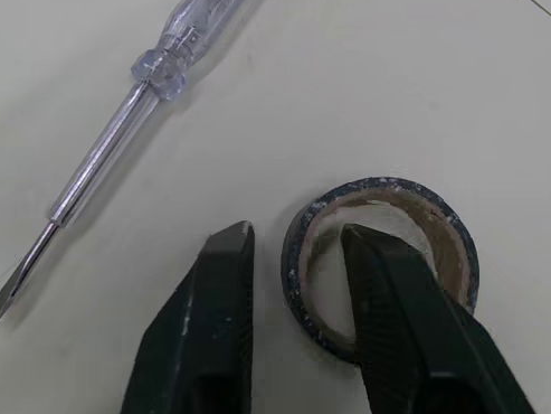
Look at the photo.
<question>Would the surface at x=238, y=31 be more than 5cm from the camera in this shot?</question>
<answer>yes</answer>
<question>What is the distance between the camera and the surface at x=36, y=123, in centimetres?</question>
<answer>9.9cm</answer>
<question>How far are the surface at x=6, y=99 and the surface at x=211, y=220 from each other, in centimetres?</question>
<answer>5.6cm</answer>
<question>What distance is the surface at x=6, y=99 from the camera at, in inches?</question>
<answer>3.9in</answer>
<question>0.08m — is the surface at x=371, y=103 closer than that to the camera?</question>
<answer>no</answer>
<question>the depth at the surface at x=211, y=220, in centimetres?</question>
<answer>10.2cm</answer>
